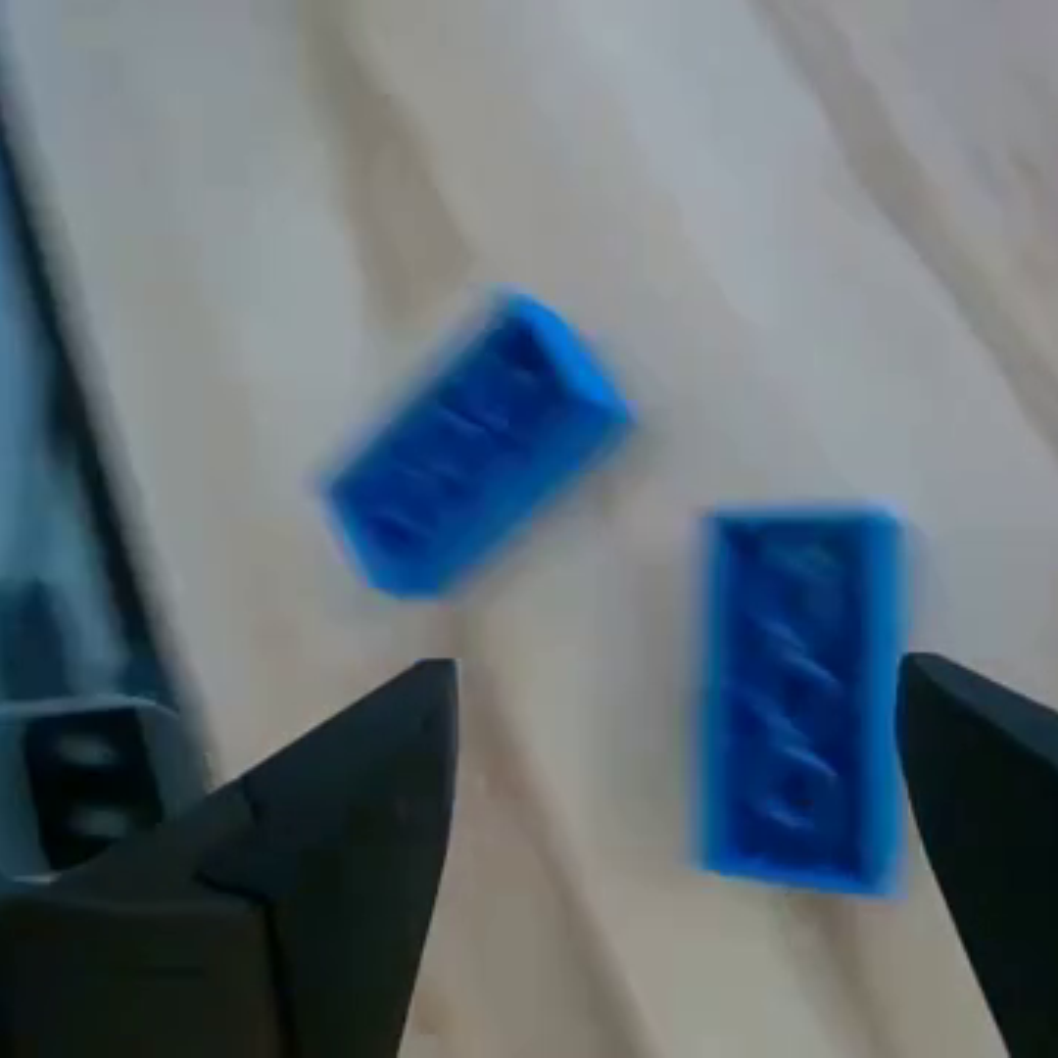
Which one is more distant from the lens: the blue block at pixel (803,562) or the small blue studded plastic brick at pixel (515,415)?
the small blue studded plastic brick
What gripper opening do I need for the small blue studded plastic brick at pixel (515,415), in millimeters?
35 mm
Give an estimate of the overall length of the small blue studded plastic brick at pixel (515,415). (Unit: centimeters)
6.7 cm
